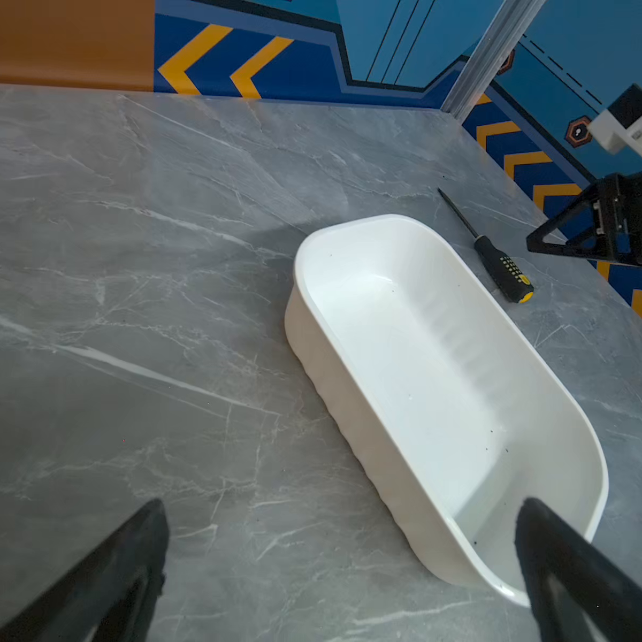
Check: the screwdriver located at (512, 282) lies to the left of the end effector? no
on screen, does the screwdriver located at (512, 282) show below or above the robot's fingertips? above
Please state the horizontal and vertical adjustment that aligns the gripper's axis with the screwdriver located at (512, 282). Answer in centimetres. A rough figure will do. 20 to the right; 7 down
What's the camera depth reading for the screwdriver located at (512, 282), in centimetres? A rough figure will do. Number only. 44
